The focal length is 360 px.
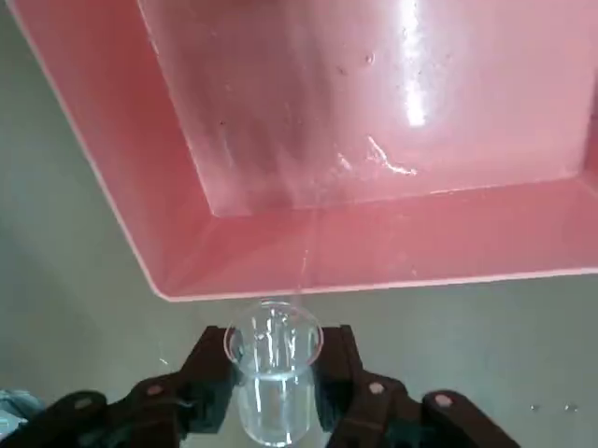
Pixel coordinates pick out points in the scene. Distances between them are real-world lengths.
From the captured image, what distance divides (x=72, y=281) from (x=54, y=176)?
129mm

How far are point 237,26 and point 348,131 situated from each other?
0.347 feet

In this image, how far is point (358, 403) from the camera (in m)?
0.094

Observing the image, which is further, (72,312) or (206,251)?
(72,312)

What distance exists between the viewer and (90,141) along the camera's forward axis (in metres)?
0.197

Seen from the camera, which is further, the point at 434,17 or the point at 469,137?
the point at 469,137

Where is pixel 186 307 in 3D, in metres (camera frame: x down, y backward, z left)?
(0.088, -0.398, 0.127)

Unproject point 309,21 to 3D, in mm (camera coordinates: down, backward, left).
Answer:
(-138, -240, -5)

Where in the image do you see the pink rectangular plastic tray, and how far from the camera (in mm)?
(392, 120), 266 mm

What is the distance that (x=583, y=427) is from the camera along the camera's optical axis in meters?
0.424

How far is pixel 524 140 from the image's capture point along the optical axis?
262 millimetres

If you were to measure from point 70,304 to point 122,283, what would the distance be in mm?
86

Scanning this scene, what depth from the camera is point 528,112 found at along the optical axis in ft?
0.828

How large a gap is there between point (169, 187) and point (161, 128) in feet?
0.141

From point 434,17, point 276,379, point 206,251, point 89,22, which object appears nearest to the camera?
point 276,379

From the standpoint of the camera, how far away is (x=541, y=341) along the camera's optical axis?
363 mm

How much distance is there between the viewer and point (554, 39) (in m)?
0.229

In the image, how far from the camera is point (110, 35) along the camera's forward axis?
219 millimetres
